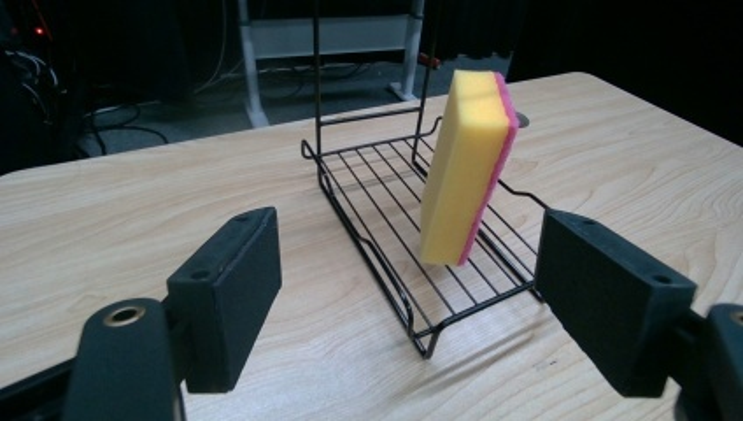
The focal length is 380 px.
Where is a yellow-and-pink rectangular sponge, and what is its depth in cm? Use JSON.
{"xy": [465, 165], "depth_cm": 20.2}
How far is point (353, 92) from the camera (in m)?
1.837
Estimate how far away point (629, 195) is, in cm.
39.2
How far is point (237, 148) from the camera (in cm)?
39.4
